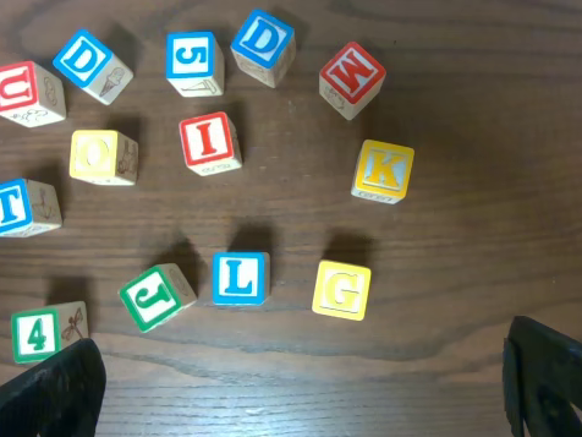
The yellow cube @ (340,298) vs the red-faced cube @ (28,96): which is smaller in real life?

the yellow cube

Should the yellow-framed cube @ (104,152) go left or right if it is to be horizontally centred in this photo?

right

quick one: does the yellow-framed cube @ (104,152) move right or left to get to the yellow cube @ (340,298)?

right

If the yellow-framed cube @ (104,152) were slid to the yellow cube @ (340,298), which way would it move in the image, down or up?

down

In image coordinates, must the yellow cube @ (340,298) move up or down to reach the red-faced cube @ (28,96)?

up

